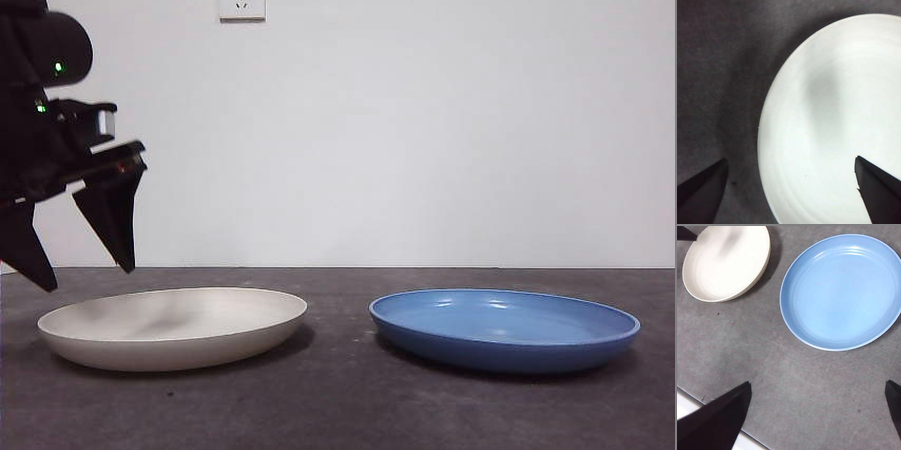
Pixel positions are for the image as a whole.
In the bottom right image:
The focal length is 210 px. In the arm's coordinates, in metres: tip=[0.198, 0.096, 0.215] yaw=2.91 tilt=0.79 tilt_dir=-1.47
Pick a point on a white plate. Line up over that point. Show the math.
White plate: pixel (726, 261)
Going straight down, the gripper lands at: (861, 406)
Offset right in the picture ≈ -0.253 m
Offset up in the picture ≈ 0.285 m
Picture right, in the arm's axes = (cos(yaw), sin(yaw)) = (cos(2.91), sin(2.91)) = (-0.973, 0.230)
Picture up, in the arm's axes = (-sin(yaw), cos(yaw)) = (-0.230, -0.973)
Move = offset right × picture right + offset up × picture up = -0.253 × (-0.973, 0.230) + 0.285 × (-0.230, -0.973) = (0.181, -0.335) m
New position = tip + move = (0.198, 0.096) + (0.181, -0.335) = (0.379, -0.239) m
Length of the move = √(0.181² + (-0.335)²) = 0.381 m
Lined up to begin with (within 0.02 m)? 0.381 ≥ 0.02, so no
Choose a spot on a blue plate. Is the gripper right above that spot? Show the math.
Blue plate: pixel (843, 291)
Going straight down, the gripper lands at: (861, 406)
Offset right in the picture ≈ -0.015 m
Offset up in the picture ≈ 0.181 m
Picture right, in the arm's axes = (cos(yaw), sin(yaw)) = (cos(2.91), sin(2.91)) = (-0.973, 0.230)
Picture up, in the arm's axes = (-sin(yaw), cos(yaw)) = (-0.230, -0.973)
Move = offset right × picture right + offset up × picture up = -0.015 × (-0.973, 0.230) + 0.181 × (-0.230, -0.973) = (-0.027, -0.180) m
New position = tip + move = (0.198, 0.096) + (-0.027, -0.180) = (0.171, -0.084) m
Length of the move = √((-0.027)² + (-0.180)²) = 0.182 m
Lined up (within 0.02 m)? 0.182 ≥ 0.02, so no
